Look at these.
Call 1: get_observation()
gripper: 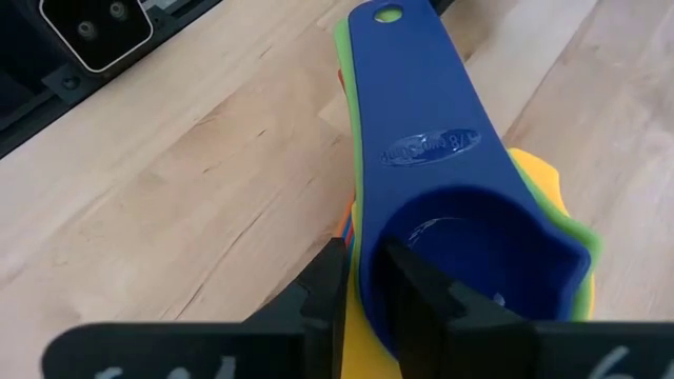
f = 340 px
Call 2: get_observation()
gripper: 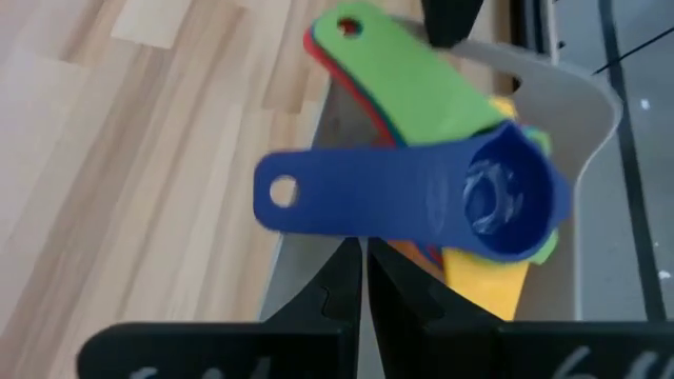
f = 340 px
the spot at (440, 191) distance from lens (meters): 0.110
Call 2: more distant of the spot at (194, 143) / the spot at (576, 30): spot at (576, 30)
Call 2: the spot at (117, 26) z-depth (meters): 0.242
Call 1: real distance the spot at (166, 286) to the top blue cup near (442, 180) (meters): 0.129
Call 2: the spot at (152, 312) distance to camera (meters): 0.191
